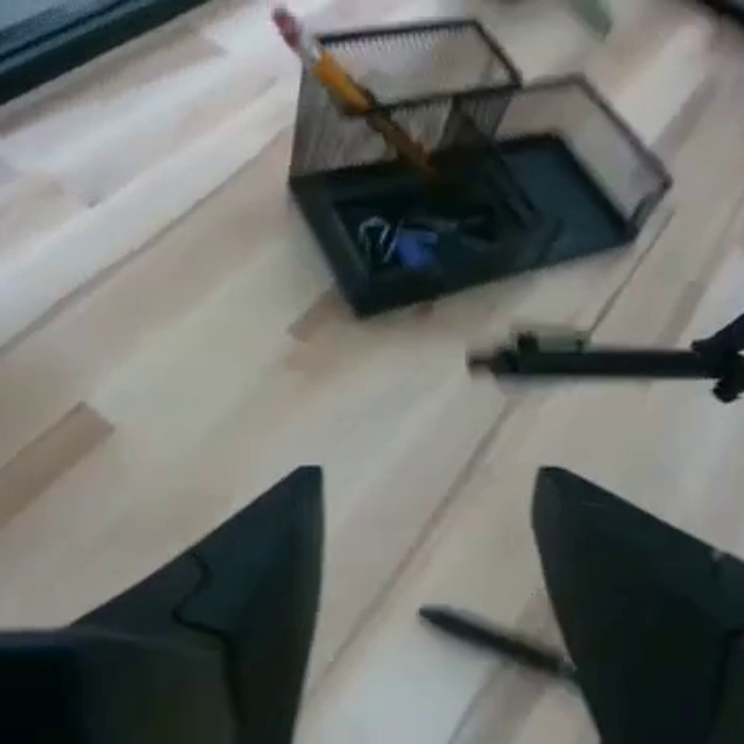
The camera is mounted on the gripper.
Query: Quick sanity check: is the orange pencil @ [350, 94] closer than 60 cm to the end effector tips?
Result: yes
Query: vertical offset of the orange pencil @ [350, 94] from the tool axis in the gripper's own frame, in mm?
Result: 75 up
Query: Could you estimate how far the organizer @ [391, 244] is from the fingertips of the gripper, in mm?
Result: 282
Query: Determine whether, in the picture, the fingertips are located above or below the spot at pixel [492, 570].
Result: above
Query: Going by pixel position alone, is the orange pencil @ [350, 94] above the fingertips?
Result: yes
